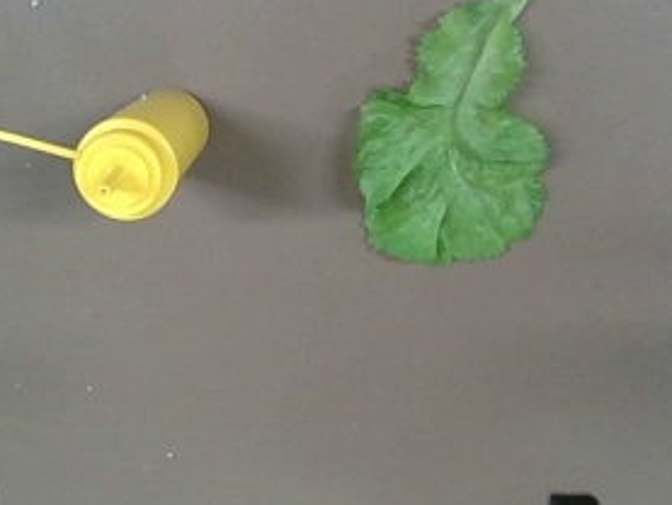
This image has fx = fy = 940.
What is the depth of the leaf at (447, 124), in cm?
56.2
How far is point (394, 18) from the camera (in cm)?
55.1
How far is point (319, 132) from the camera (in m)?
0.56
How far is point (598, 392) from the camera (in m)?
0.59
